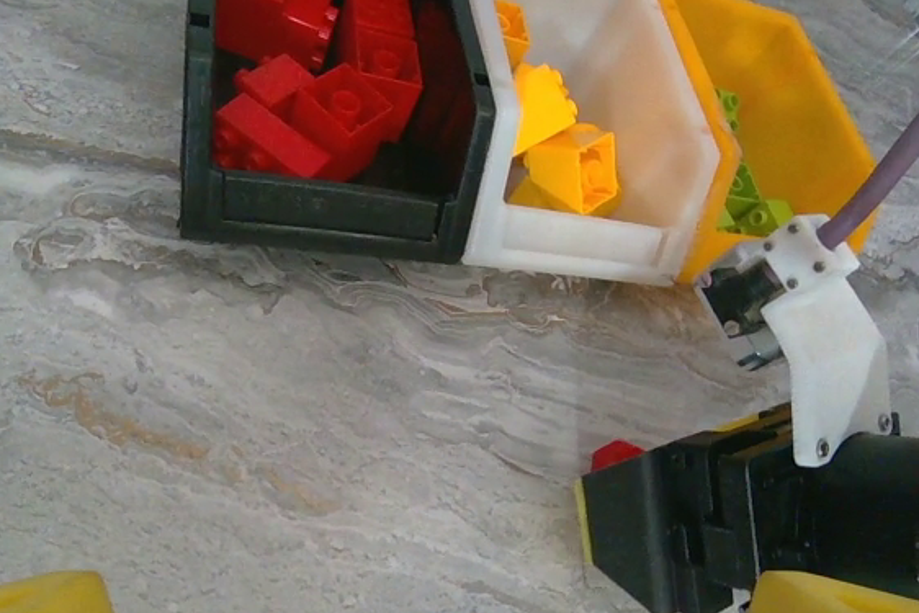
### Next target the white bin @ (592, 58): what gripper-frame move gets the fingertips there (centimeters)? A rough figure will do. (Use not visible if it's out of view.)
right: 10, up: 7 and forward: 37

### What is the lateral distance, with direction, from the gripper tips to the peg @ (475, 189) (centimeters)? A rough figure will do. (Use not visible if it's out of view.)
not visible

